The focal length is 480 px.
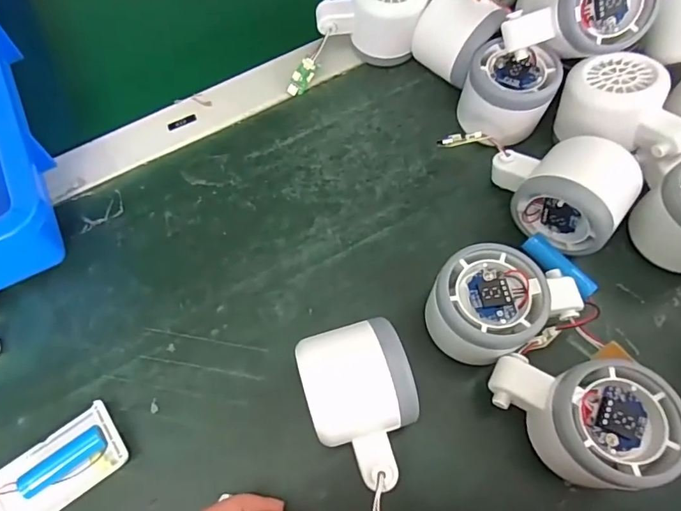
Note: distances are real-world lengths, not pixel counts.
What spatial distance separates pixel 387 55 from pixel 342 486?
0.312 m

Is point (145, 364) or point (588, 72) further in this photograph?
point (588, 72)

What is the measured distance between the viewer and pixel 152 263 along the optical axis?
0.327 metres

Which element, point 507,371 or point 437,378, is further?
point 437,378

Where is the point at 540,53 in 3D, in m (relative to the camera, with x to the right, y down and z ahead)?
(0.135, -0.137, 0.340)

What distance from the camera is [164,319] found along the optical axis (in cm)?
31.1

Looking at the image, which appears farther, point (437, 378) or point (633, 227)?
point (633, 227)

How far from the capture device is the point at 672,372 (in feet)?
0.988

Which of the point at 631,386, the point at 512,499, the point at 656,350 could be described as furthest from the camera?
the point at 656,350

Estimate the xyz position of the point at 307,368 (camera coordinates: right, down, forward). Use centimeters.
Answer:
(-1.7, 5.9, 25.2)

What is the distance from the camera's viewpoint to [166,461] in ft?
0.906

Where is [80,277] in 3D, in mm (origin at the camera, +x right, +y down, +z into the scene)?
(-180, 15, 321)

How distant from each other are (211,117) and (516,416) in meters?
0.302

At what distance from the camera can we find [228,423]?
28.6 cm

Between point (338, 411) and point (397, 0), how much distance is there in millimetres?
291

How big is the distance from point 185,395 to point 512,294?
0.663 ft

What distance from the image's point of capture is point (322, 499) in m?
0.274

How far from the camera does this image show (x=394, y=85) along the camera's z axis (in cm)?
39.5

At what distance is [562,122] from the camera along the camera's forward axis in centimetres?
35.3

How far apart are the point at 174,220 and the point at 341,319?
0.141 meters

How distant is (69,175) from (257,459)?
247mm

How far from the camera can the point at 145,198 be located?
0.348m

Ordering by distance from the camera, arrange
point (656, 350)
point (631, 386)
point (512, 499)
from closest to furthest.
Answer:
1. point (631, 386)
2. point (512, 499)
3. point (656, 350)
